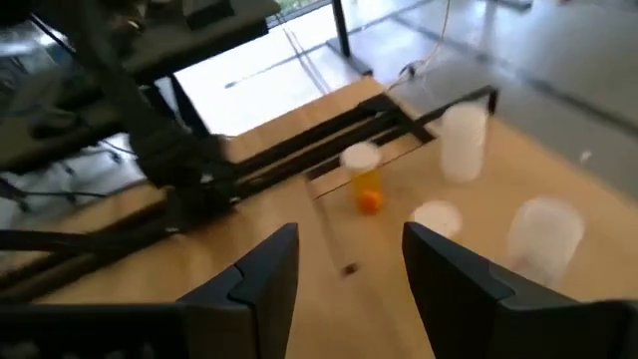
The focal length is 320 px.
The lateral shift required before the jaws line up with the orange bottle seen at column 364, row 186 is 20 millimetres right.
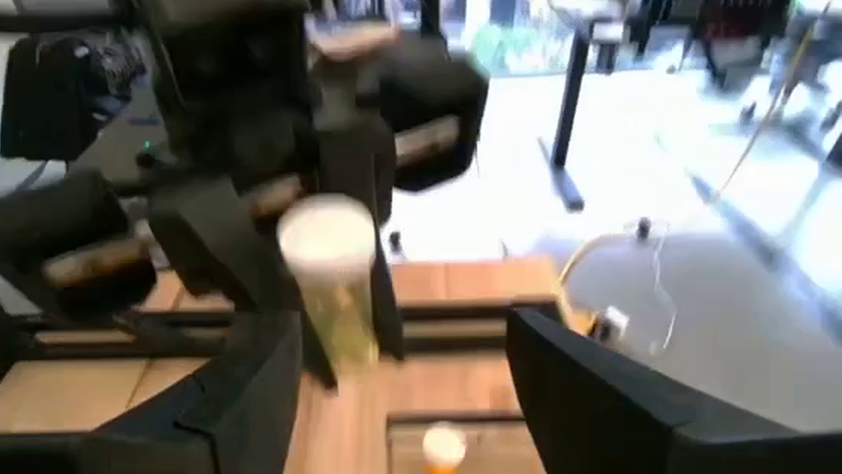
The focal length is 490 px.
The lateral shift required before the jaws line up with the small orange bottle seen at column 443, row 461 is 39 millimetres right.
